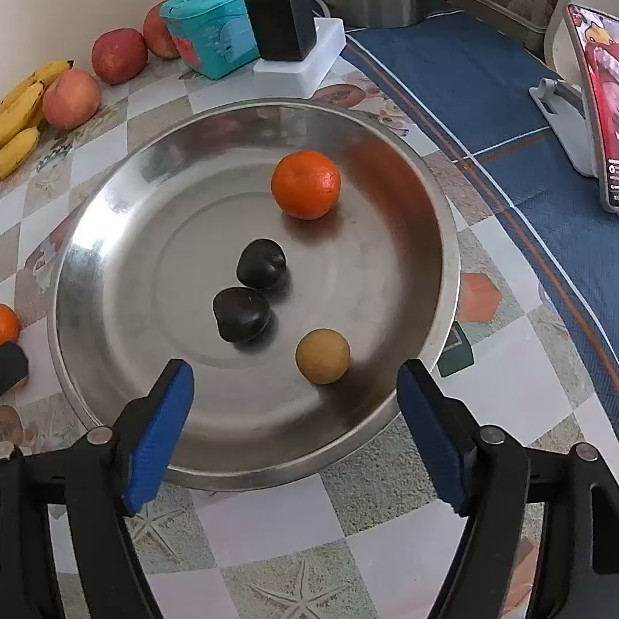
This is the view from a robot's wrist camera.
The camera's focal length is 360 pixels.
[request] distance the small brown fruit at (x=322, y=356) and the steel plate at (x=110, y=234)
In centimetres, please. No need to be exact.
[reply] ~17 centimeters
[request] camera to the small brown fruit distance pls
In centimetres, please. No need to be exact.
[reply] ~15 centimeters
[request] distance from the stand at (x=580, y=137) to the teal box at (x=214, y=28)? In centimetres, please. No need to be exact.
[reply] ~33 centimeters
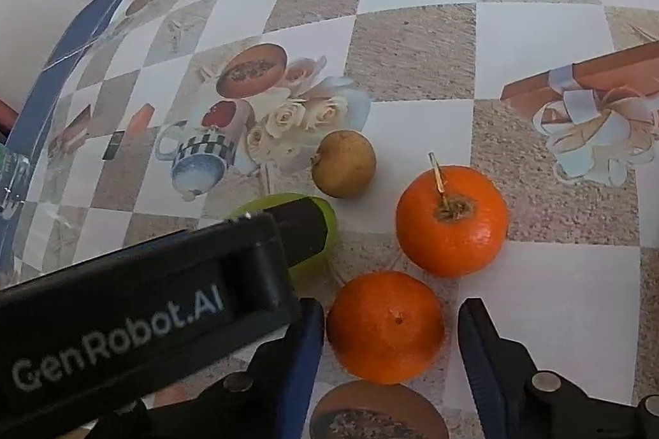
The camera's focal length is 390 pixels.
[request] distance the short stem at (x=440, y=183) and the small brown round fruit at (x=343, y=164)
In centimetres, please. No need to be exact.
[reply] ~4 centimeters
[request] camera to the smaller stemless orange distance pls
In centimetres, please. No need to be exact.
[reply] ~11 centimeters
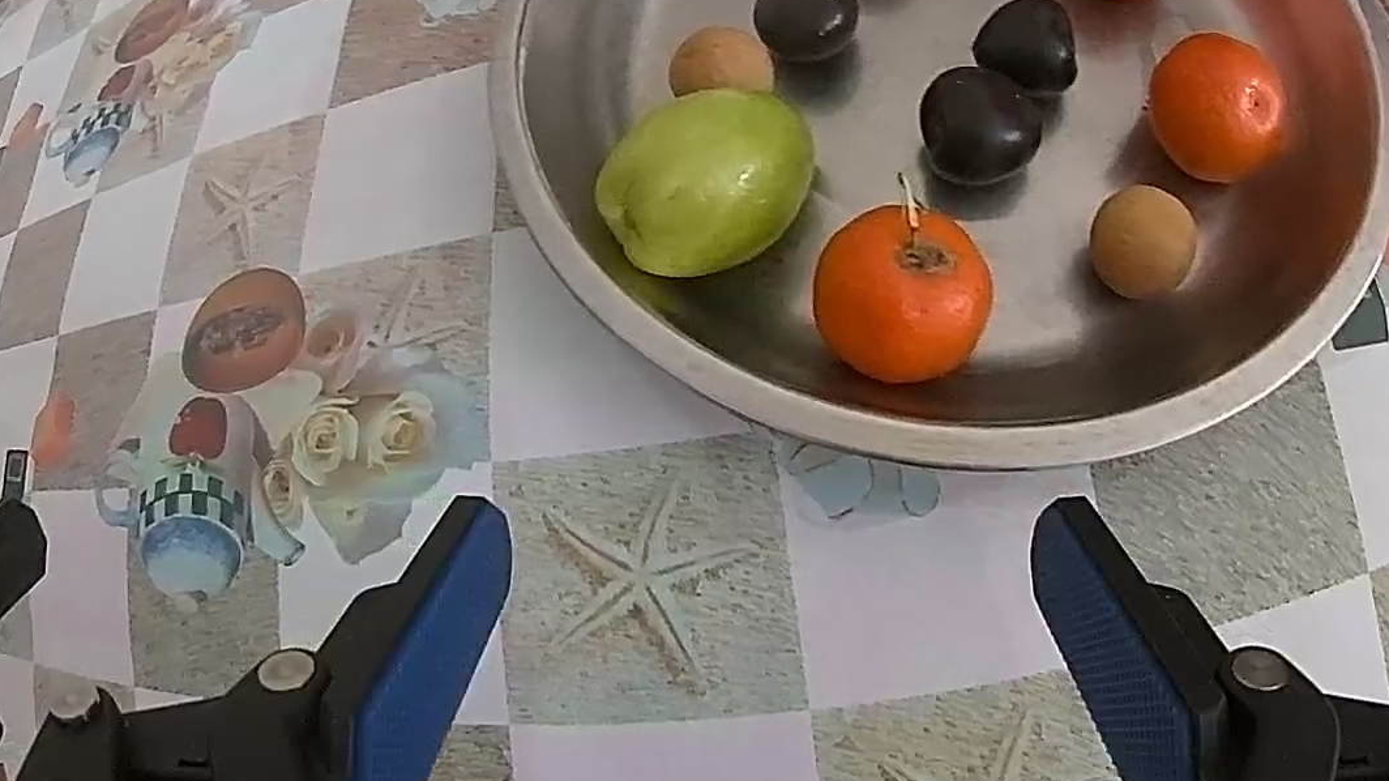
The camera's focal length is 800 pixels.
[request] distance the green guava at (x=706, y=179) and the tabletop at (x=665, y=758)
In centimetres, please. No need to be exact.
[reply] ~12 centimeters
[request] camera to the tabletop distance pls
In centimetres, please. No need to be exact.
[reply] ~15 centimeters
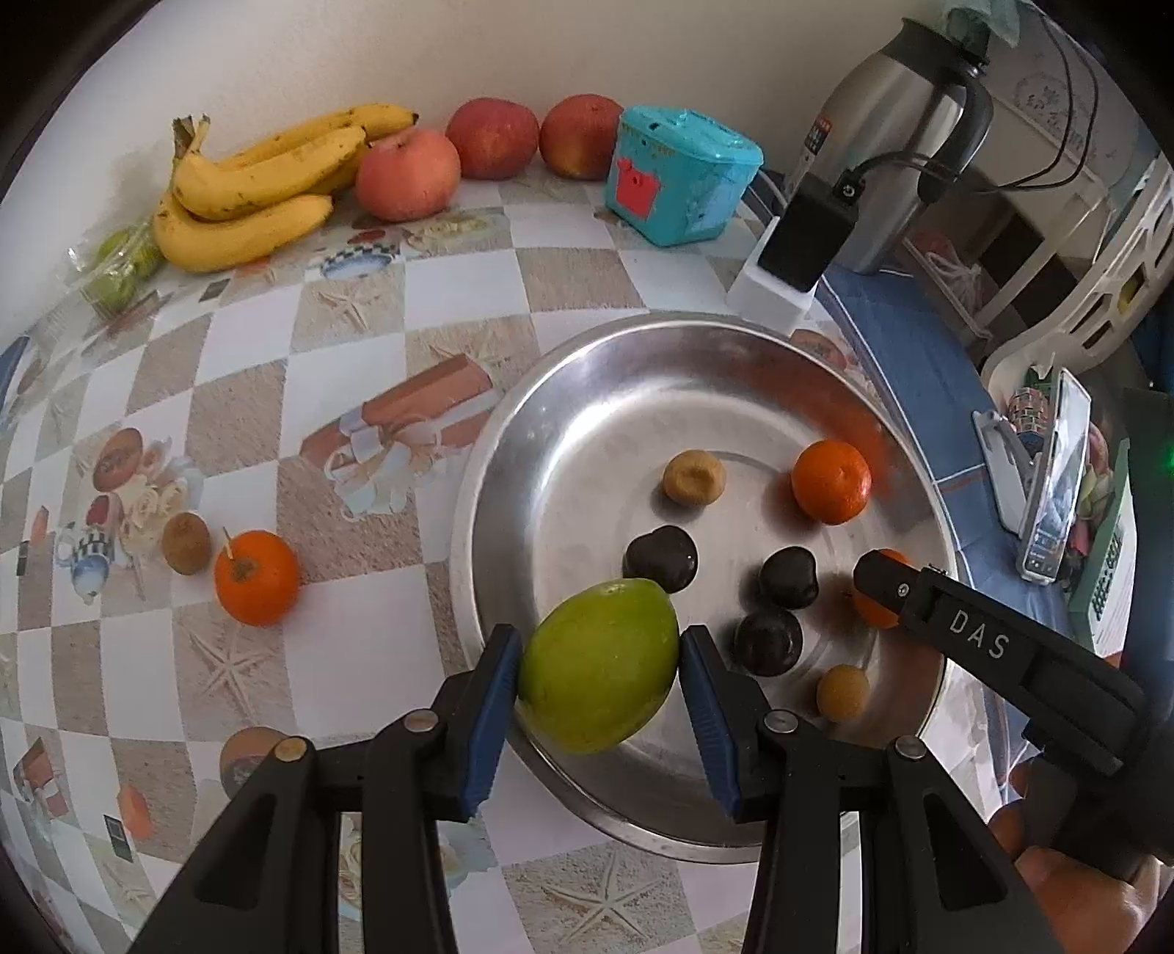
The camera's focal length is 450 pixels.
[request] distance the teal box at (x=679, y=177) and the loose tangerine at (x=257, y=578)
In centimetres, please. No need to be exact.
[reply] ~30 centimeters
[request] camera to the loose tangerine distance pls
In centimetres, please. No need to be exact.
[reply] ~13 centimeters
